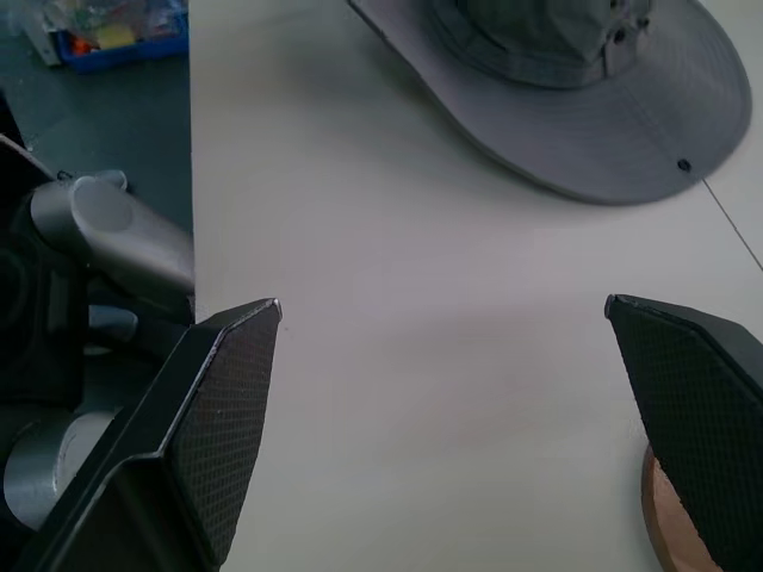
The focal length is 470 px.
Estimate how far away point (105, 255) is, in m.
0.44
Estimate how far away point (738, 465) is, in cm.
6.5
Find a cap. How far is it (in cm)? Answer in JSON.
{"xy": [572, 72], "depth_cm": 26.3}
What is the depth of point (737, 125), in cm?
28.1
